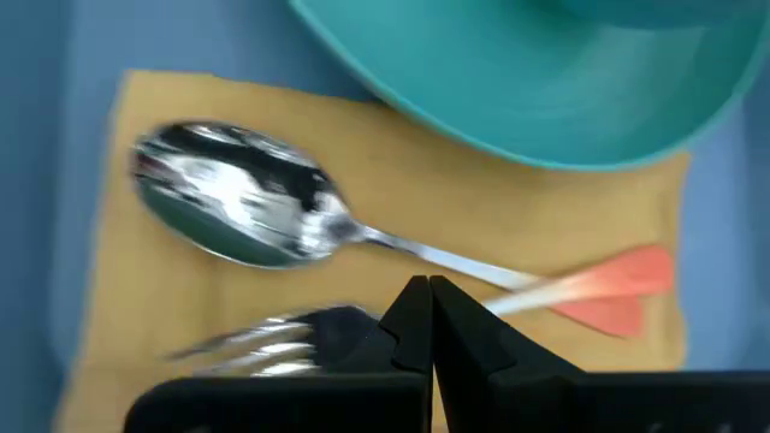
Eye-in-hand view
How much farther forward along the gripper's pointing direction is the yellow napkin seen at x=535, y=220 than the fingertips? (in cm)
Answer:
5.3 cm
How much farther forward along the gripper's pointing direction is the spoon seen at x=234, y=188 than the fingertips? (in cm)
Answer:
1.6 cm
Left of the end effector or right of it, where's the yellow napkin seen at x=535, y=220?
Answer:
right
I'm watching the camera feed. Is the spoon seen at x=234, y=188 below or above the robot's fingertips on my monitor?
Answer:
above
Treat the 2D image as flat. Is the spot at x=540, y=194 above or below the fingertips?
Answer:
above
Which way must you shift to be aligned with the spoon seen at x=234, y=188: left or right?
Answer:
left
